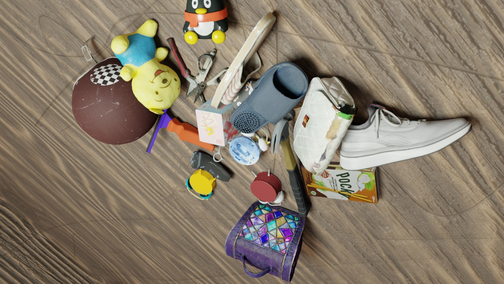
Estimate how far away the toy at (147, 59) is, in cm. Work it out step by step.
Edge pixels: (130, 32), (162, 114)
True size parallel to the image plane ≈ 22.2 cm
Size in pixels = sqrt((162 - 130)^2 + (114 - 32)^2) = 88 px
Focal length ≈ 360 px
Distance from the camera = focal length * true size / size in pixels = 360 * 22.2 / 88 = 90.8 cm
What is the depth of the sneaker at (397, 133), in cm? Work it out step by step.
Edge pixels: (340, 152), (470, 122)
True size parallel to the image plane ≈ 27.8 cm
Size in pixels = sqrt((470 - 340)^2 + (152 - 122)^2) = 133 px
Distance from the camera = focal length * true size / size in pixels = 360 * 27.8 / 133 = 75.2 cm
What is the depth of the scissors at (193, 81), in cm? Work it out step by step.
Edge pixels: (168, 38), (204, 102)
True size parallel to the image plane ≈ 19.0 cm
Size in pixels = sqrt((204 - 168)^2 + (102 - 38)^2) = 73 px
Distance from the camera = focal length * true size / size in pixels = 360 * 19.0 / 73 = 93.7 cm
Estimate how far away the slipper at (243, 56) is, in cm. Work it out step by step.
Edge pixels: (275, 16), (217, 108)
True size parallel to the image plane ≈ 24.2 cm
Size in pixels = sqrt((275 - 217)^2 + (108 - 16)^2) = 109 px
Distance from the camera = focal length * true size / size in pixels = 360 * 24.2 / 109 = 79.9 cm
